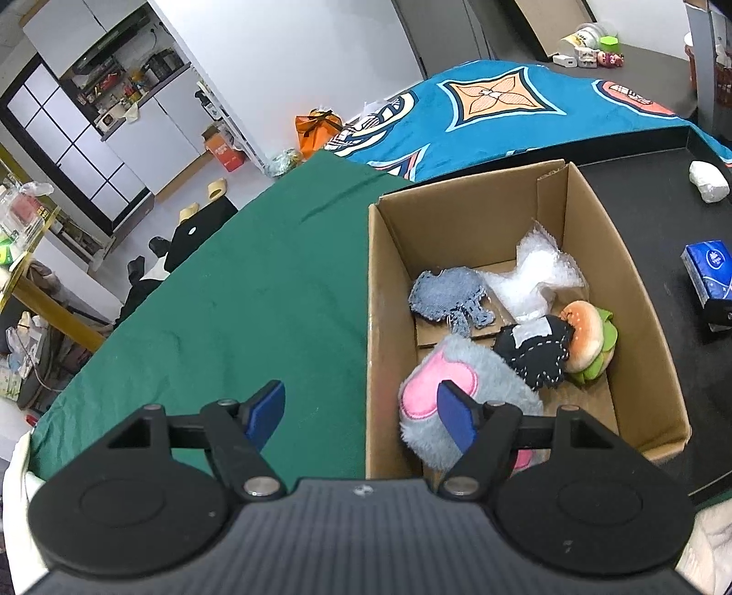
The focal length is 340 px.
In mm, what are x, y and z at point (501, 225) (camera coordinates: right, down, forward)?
(100, -57, 226)

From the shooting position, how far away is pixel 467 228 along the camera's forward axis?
231mm

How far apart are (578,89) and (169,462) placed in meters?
0.58

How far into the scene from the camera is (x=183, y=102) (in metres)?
1.75

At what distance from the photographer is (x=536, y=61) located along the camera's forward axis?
514 mm

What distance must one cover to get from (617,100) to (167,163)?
2.49 meters

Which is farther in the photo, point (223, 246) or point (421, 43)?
point (421, 43)

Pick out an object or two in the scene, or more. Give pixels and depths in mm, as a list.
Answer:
- grey-pink plush (457, 366): 154 mm
- cardboard box (461, 215): 224 mm

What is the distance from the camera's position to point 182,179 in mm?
2084

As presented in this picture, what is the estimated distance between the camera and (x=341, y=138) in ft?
1.68

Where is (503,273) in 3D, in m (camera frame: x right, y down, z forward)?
(0.101, -0.022, 0.227)

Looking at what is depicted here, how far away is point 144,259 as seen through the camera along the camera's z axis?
5.406ft

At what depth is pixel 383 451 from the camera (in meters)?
0.14

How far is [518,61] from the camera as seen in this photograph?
52.0 cm

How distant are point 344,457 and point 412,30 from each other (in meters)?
1.63

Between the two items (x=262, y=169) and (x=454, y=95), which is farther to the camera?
(x=262, y=169)

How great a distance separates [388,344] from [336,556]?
0.14 meters

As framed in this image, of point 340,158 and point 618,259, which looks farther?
point 340,158
